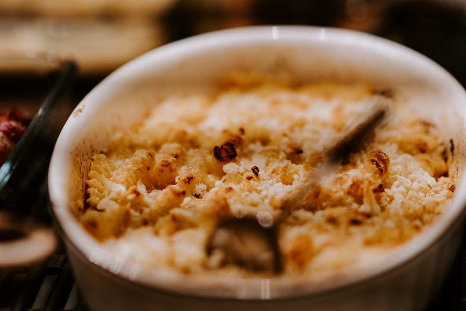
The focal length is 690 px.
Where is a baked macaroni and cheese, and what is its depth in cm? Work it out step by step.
Location: (266, 180)
Edge pixels: (87, 194), (448, 166)
Span in the image = sqrt((448 - 87)^2 + (194 - 166)^2) = 362 px
Physical span: about 20.0 cm
Distance = focal length * physical span / span in the image = 690 * 20.0 / 362 = 38.1 cm
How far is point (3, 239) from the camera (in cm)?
39.4
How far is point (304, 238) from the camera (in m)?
0.343
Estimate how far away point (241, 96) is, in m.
0.470
